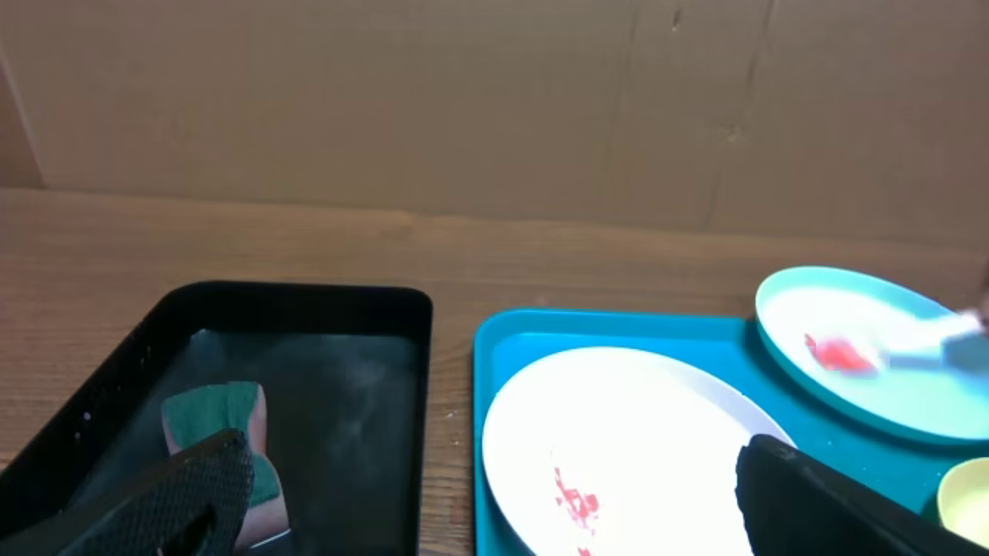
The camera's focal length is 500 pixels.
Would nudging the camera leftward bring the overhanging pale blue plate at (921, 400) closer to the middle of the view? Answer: no
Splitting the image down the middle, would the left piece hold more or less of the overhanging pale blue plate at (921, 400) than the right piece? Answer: less
